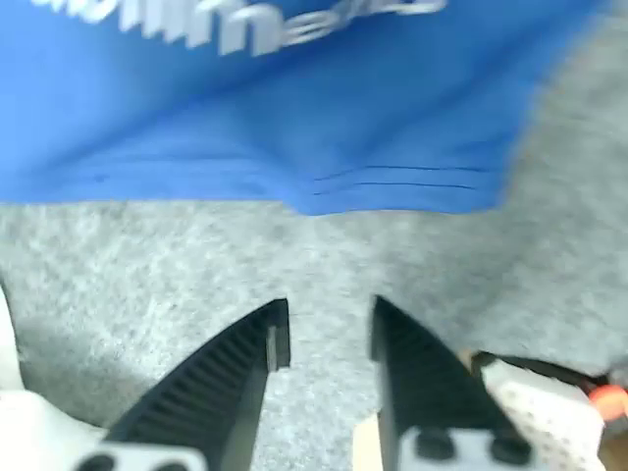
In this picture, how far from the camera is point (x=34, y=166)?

17.1 cm from the camera.

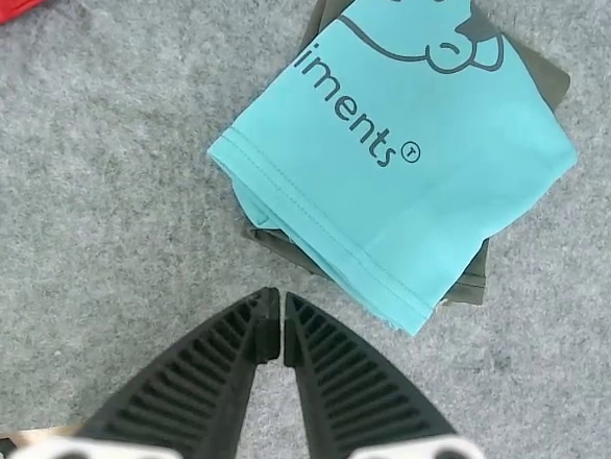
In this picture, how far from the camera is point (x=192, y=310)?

27.8 cm from the camera.

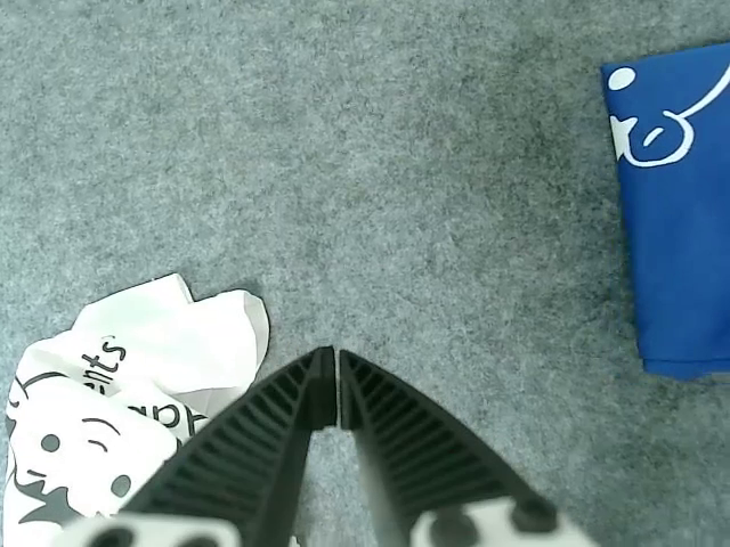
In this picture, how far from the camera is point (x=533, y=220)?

26.8 cm from the camera.

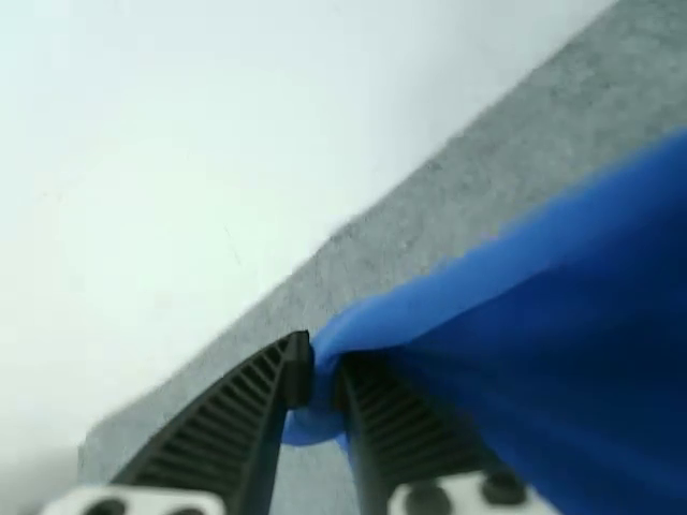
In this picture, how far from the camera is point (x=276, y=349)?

12.3 cm from the camera.

